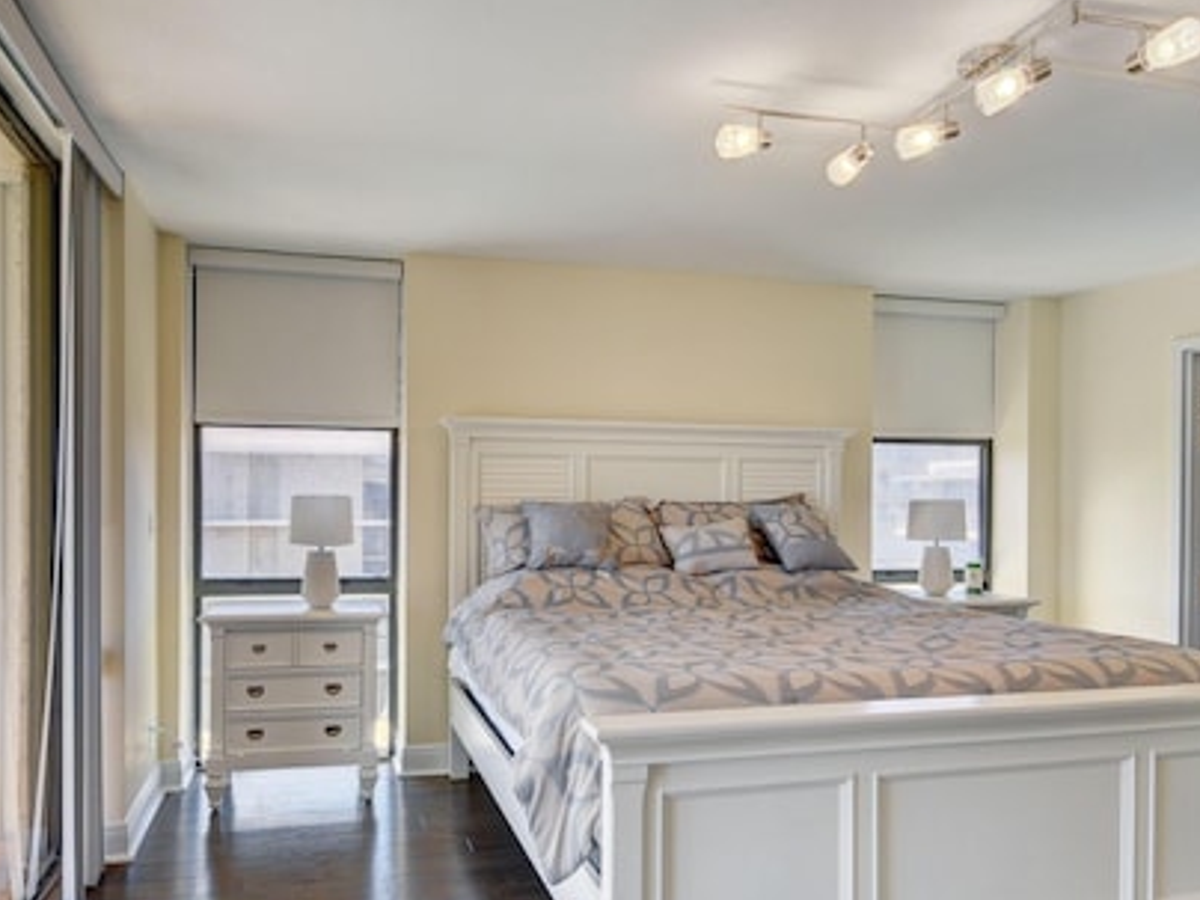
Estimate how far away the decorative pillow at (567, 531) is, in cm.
354.9
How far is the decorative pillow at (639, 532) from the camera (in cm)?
367.8
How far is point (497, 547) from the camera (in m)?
3.697
